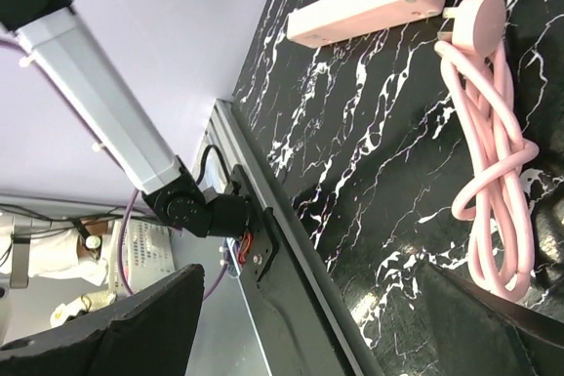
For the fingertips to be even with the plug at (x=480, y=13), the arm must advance 16.2 centimetres.
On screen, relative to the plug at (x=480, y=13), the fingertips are lower.
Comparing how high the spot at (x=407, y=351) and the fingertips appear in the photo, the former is lower.
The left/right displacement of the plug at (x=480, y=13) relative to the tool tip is 10.2 centimetres to the right.
